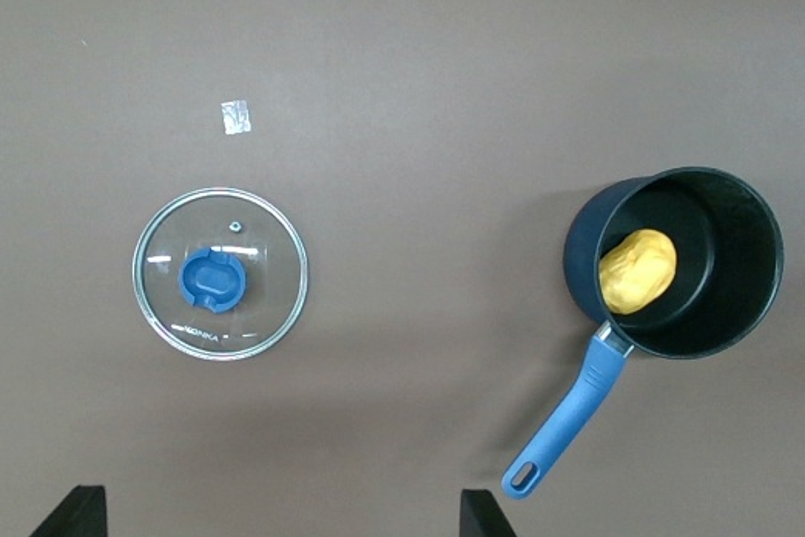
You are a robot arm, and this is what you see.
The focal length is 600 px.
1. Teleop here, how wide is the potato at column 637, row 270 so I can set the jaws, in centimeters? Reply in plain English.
The width of the potato at column 637, row 270 is 5.9 cm.
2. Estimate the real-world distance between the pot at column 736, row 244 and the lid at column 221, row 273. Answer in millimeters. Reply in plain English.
Taking depth into account, the pot at column 736, row 244 and the lid at column 221, row 273 are 489 mm apart.
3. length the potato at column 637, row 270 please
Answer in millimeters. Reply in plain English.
At full length, the potato at column 637, row 270 measures close to 87 mm.
